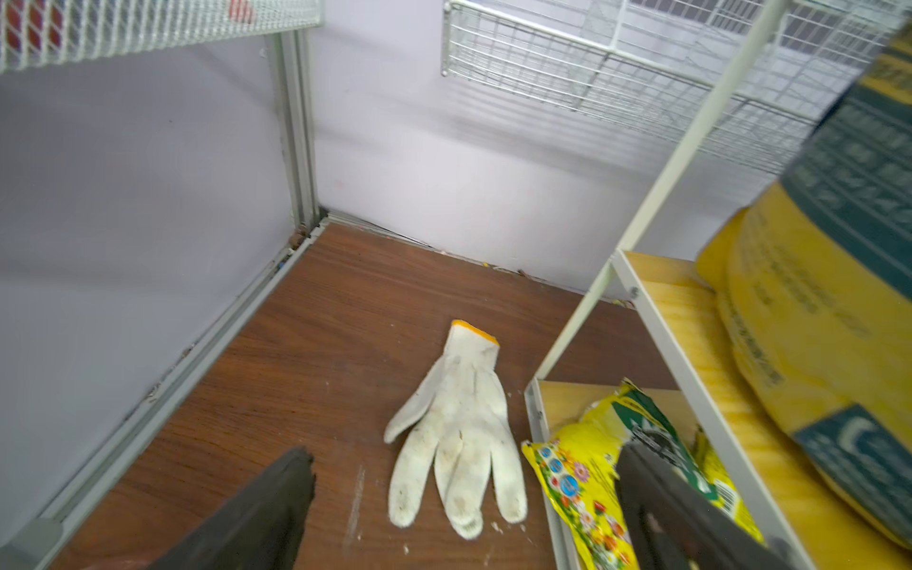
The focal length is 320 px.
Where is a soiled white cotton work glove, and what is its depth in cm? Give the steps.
Pixel: (458, 433)
Endpoints: (384, 434), (510, 427)
Size in the image = sqrt((510 - 384)^2 + (434 - 427)^2) = 126 px
Actual size ≈ 12.5 cm
Depth = focal length * actual size / size in the image = 320 * 12.5 / 126 = 31.7 cm
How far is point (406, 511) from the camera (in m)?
0.27
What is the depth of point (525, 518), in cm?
28.7
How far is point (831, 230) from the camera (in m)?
0.12
